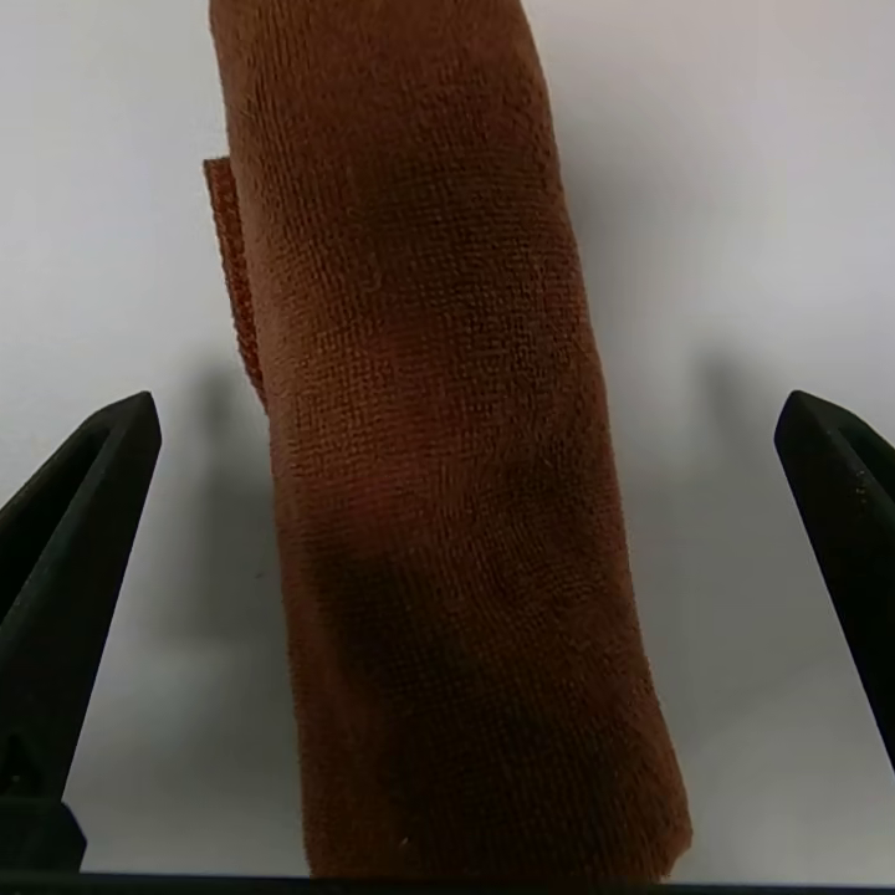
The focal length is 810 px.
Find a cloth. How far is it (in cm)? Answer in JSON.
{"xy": [485, 743], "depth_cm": 11.7}
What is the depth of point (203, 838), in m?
0.159
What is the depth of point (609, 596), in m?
0.126
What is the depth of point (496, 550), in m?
0.120
